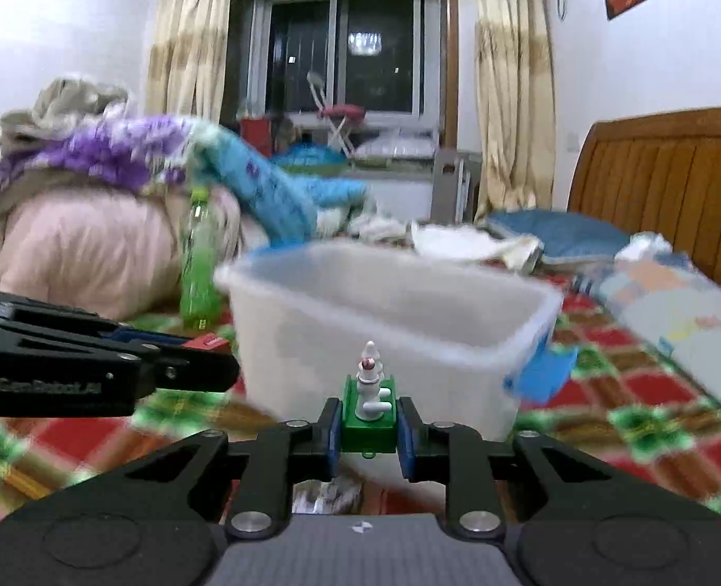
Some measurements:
pixel [503, 126] distance to camera (meters) = 1.85
pixel [203, 84] depth from viewpoint (meters) = 1.91
Distance (pixel [503, 126], pixel [245, 216]) (meters) = 1.69
range to pixel [299, 31] (meters) = 2.49
pixel [693, 345] distance to camera (meters) = 0.41
line length pixel [299, 31] to pixel [469, 386] (meters) = 3.13
